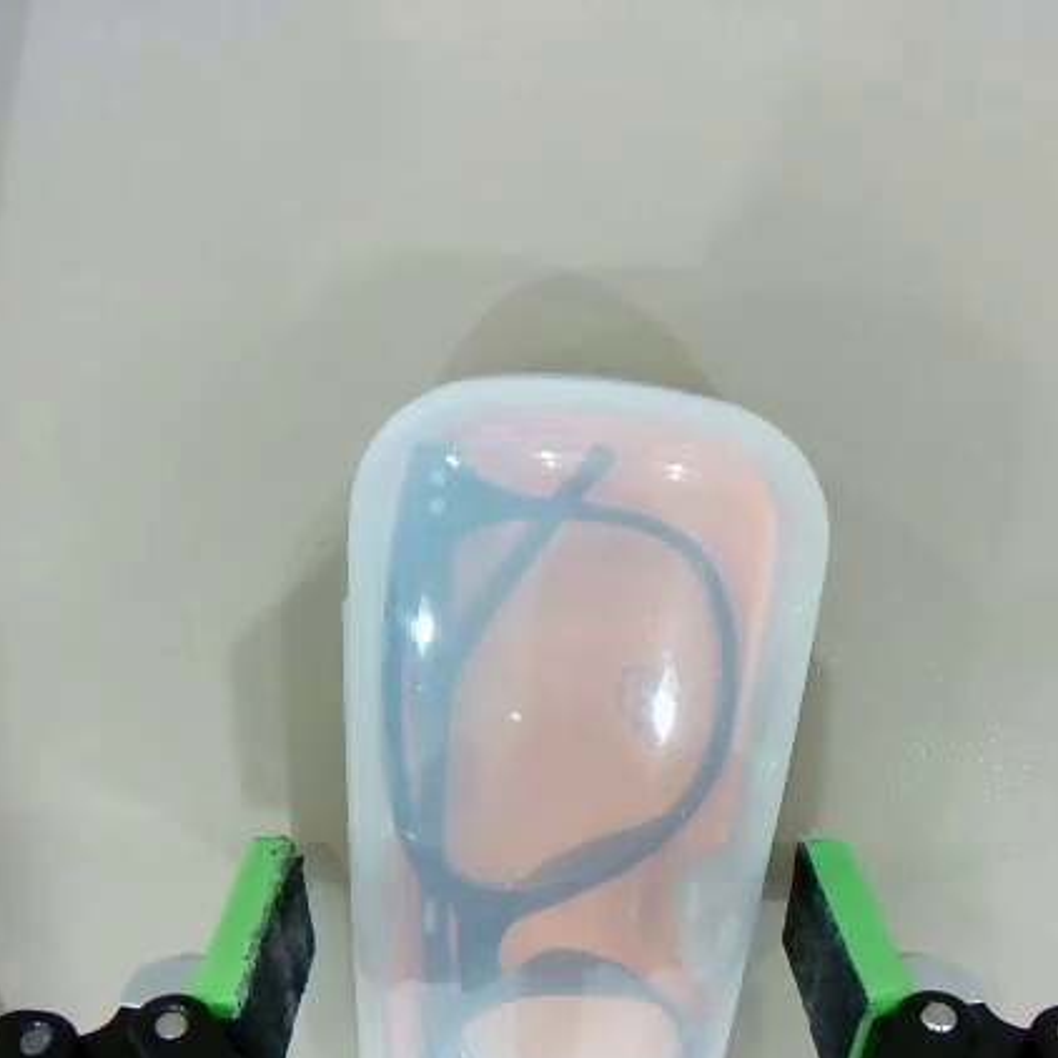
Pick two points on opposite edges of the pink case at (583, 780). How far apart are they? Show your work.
Real size ≈ 6.8 cm
Edges: (347, 780), (785, 780)
Apparent size = 785 - 347 = 438 px
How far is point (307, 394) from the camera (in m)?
0.126
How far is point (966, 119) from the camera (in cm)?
11.6
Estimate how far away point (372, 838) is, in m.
0.133
